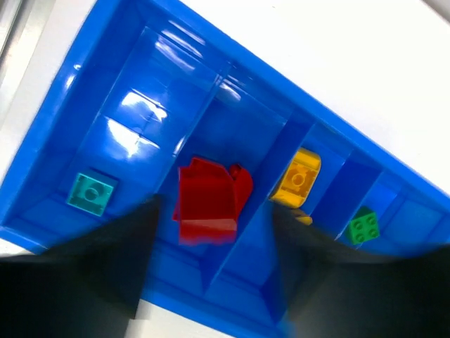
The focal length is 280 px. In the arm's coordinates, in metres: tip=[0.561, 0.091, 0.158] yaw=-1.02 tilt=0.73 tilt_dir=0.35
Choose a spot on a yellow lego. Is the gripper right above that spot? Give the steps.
Yellow lego: at (294, 186)
Where the gripper would land: (196, 166)
Error right in the picture ≈ 0.096 m
Error up in the picture ≈ -0.020 m
Picture right, in the arm's axes = (cos(yaw), sin(yaw)) = (cos(-1.02), sin(-1.02)) = (0.523, -0.852)
Picture up, in the arm's axes = (-sin(yaw), cos(yaw)) = (0.852, 0.523)
Move = error right * picture right + error up * picture up = 0.096 * (0.523, -0.852) + (-0.020) * (0.852, 0.523) = (0.033, -0.092) m
Goal = tip + move = (0.561, 0.091) + (0.033, -0.092) = (0.594, -0.001) m
Distance to move = sqrt(0.033^2 + (-0.092)^2) = 0.098 m
Lined up (within 0.02 m)? 0.098 >= 0.02, so no
